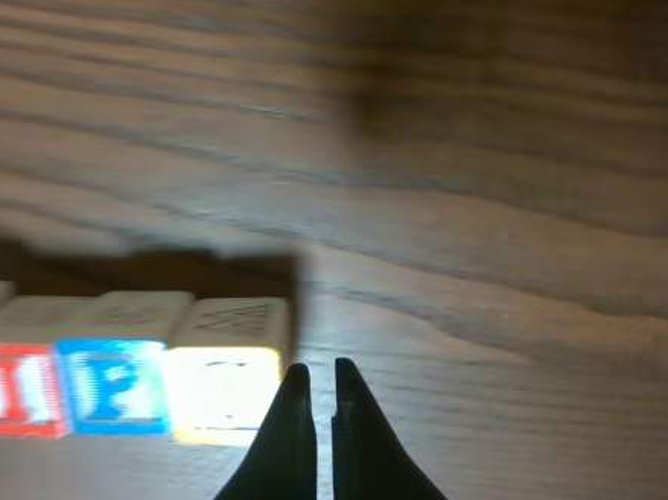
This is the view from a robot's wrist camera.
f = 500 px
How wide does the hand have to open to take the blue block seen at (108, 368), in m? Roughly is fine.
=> 0.03 m
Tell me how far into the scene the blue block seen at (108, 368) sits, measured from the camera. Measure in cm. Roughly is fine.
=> 13 cm
